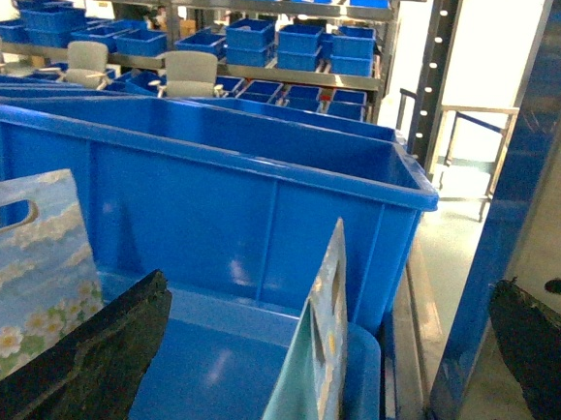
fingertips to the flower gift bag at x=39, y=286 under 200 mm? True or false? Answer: False.
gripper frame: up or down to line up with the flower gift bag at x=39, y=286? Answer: Down.
